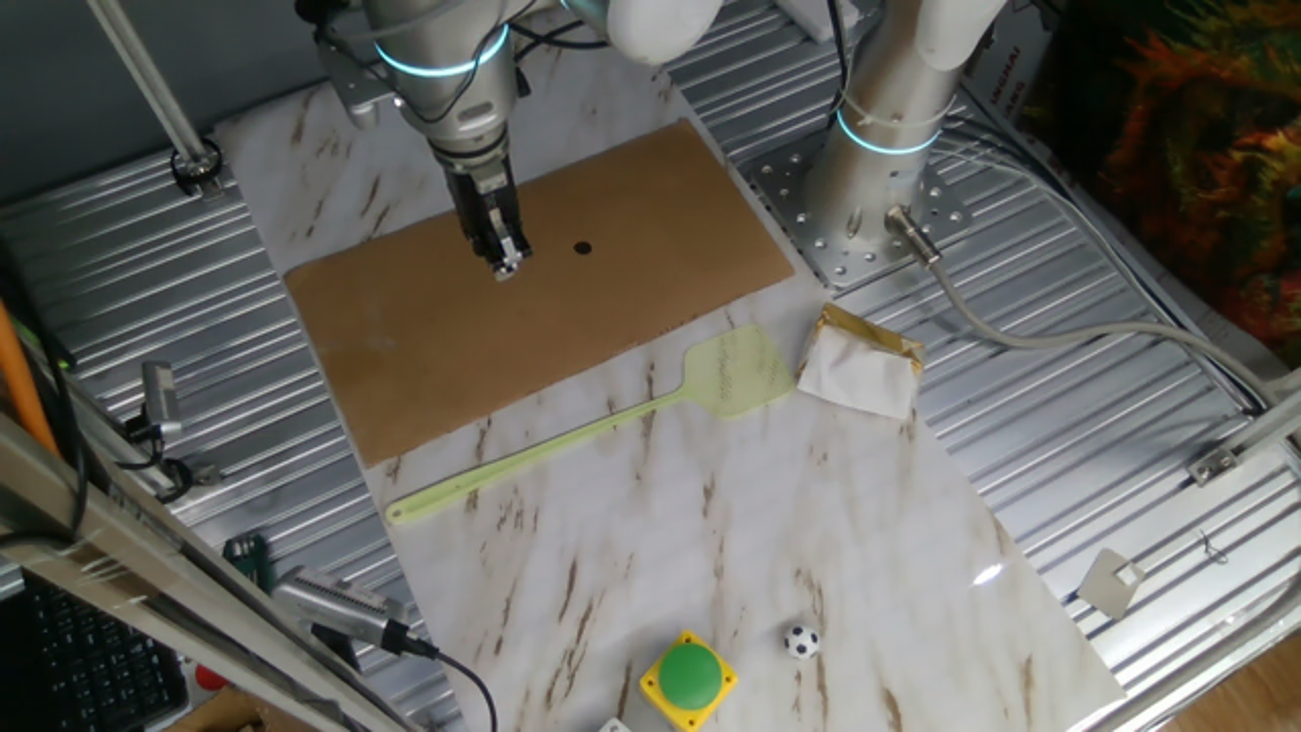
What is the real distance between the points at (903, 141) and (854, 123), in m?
0.06
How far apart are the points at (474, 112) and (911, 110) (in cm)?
52.4
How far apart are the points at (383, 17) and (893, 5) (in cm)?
52.5
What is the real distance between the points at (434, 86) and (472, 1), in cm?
8.1
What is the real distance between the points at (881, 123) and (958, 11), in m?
0.17
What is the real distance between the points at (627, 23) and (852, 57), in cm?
49.4
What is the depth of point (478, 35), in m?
0.67
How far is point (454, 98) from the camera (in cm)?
71.0
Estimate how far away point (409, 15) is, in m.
0.64
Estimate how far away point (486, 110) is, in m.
0.73
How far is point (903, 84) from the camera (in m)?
1.00
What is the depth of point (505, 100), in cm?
74.5
